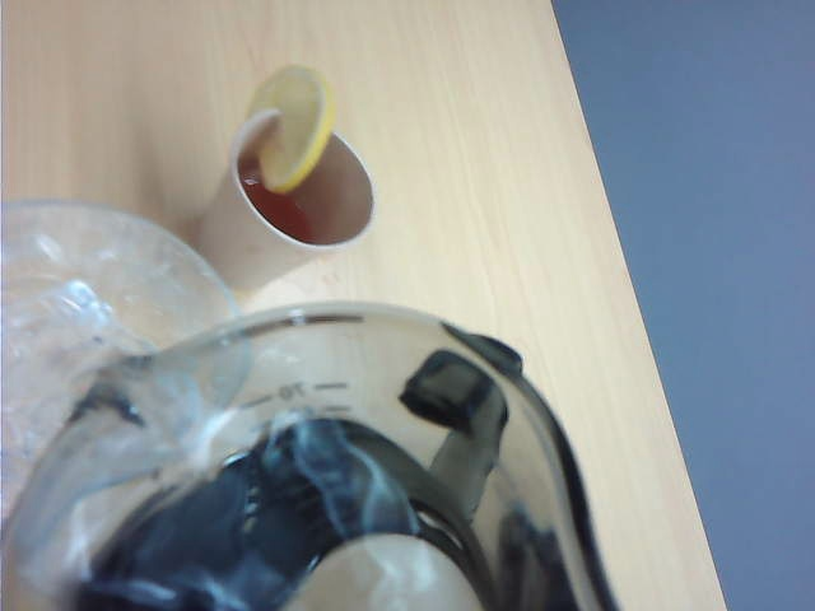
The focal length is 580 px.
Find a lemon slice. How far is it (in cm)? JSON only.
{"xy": [296, 89], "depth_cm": 28.7}
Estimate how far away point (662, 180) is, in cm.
59.0
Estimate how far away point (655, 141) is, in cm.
59.5
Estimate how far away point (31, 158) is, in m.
0.301
